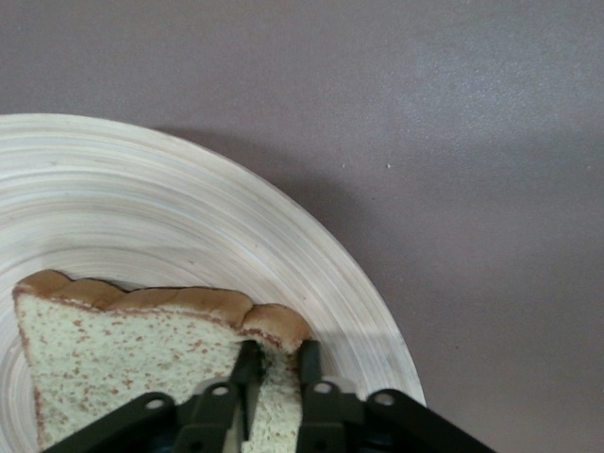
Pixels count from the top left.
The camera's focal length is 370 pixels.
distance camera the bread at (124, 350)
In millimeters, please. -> 152 mm
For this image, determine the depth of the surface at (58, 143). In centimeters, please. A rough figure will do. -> 13 cm
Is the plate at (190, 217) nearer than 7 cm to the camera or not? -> Nope
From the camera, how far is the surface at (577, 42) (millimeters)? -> 159 mm
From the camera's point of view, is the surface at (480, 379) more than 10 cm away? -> Yep
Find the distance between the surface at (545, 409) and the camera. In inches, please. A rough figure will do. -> 8 in
